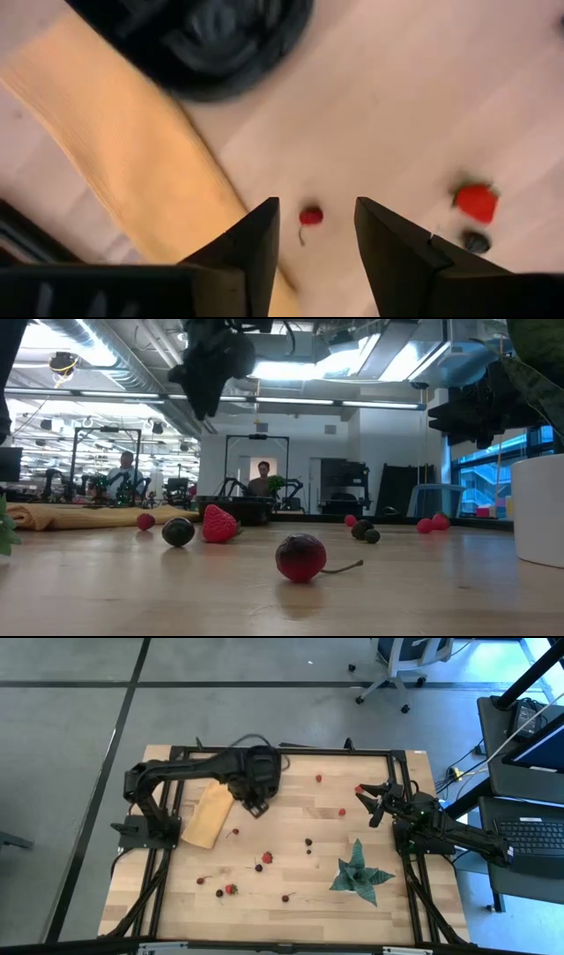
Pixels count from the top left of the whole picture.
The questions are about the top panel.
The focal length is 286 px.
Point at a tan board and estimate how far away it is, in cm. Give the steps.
Pixel: (132, 150)
Edges: (82, 172), (172, 100)
Size in pixels = √((172 - 82)² + (172 - 100)²) = 115 px
Real size ≈ 10.6 cm
Distance from the camera = focal length · real size / size in pixels = 286 · 10.6 / 115 = 26.4 cm
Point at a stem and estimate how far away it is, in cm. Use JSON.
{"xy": [301, 237], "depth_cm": 29.1}
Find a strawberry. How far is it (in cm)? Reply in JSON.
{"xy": [477, 202], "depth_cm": 26.2}
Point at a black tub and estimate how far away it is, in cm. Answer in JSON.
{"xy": [220, 35], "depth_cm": 24.6}
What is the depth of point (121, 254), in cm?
28.8
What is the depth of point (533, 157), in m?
0.27
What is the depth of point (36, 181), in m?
0.28
